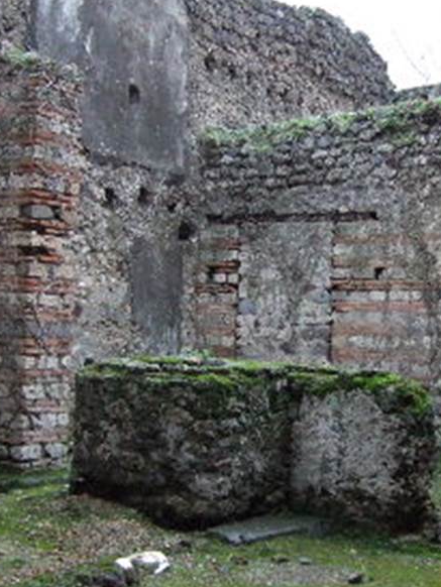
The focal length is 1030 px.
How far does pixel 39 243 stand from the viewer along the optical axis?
8493mm

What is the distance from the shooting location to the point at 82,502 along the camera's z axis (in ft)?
22.8

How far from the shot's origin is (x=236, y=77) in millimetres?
13330

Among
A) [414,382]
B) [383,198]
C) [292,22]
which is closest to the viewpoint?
[414,382]

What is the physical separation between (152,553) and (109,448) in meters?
1.26

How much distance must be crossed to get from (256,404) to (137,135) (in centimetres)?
515

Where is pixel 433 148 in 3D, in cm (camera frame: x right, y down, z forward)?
(220, -150, 1067)

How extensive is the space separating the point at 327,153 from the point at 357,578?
652 centimetres

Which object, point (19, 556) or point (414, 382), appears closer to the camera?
point (19, 556)

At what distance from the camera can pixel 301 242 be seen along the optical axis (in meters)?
11.5

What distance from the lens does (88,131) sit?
10620 mm

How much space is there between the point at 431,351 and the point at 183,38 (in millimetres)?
4807

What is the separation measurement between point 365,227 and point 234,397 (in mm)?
4691

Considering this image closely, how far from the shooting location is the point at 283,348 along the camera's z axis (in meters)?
11.6

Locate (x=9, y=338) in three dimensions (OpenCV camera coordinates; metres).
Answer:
(-1.72, 0.37, 8.49)

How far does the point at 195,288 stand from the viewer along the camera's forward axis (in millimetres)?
12167

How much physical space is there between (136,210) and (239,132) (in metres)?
1.86

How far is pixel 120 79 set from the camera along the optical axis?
36.6 ft

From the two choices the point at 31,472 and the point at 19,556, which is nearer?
the point at 19,556

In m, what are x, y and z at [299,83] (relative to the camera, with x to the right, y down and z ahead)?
(1.11, -2.97, 14.58)

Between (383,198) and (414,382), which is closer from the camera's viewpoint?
(414,382)

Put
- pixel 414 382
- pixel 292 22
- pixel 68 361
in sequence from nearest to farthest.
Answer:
pixel 414 382
pixel 68 361
pixel 292 22

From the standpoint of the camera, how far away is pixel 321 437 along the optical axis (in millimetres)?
7103
